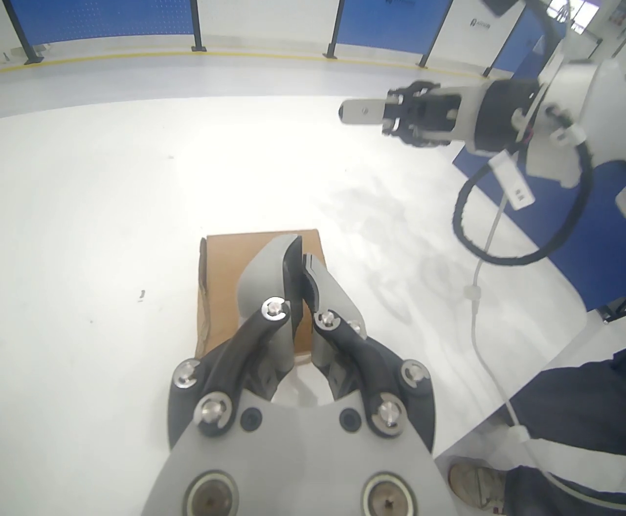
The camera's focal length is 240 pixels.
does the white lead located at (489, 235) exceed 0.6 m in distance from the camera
No
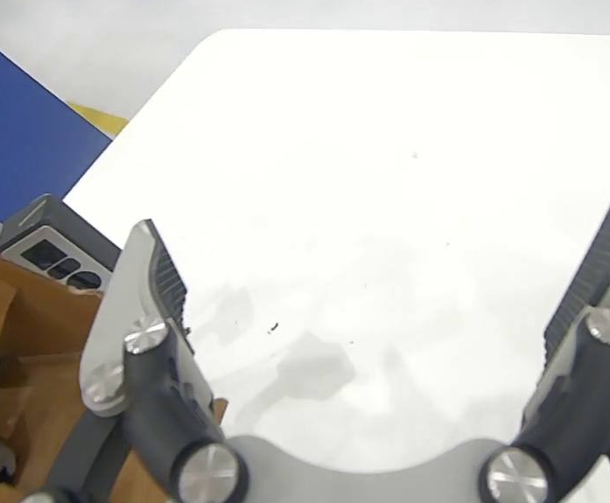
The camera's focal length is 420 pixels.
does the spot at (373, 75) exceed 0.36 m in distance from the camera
Yes
